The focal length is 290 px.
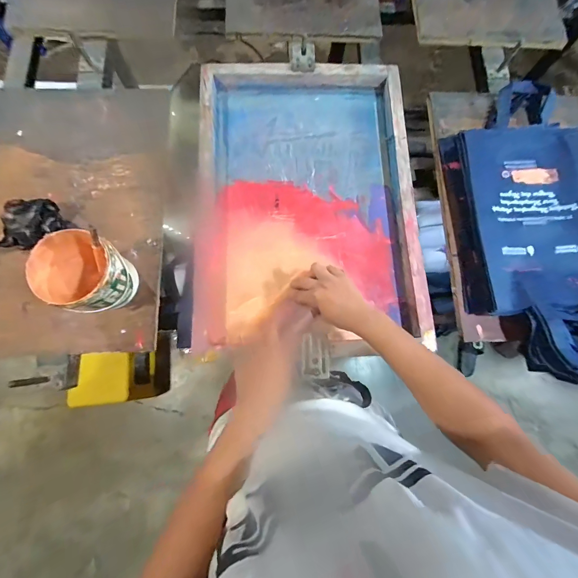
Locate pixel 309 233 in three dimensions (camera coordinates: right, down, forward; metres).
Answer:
(0.044, -0.119, 0.620)

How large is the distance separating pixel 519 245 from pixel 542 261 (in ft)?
0.17

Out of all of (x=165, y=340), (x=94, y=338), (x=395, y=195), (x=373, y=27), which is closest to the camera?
(x=94, y=338)

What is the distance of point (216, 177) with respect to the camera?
0.63m

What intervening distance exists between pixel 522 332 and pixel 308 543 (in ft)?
1.87

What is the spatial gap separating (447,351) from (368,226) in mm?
1160

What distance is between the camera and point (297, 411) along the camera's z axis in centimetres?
42.1

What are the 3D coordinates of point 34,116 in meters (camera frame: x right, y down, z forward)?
(-0.601, -0.407, 0.682)

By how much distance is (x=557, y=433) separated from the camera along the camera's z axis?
4.834ft

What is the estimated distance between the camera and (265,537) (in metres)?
0.26

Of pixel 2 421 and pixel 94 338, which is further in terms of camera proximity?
pixel 2 421

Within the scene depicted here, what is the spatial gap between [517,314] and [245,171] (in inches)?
24.95

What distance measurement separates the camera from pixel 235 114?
67.9cm

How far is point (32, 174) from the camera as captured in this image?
63.8 centimetres

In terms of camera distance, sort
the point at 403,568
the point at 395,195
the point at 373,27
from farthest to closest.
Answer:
the point at 373,27 > the point at 395,195 > the point at 403,568

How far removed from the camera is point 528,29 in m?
0.75

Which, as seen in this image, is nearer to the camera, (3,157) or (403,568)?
(403,568)

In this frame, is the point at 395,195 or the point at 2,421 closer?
the point at 395,195

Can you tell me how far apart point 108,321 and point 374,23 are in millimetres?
971

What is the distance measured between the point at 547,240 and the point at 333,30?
28.36 inches

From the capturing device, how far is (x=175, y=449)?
1417 millimetres

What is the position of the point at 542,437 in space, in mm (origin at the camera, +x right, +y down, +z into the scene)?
(1296, 761, 1477)

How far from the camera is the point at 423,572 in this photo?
0.19 metres
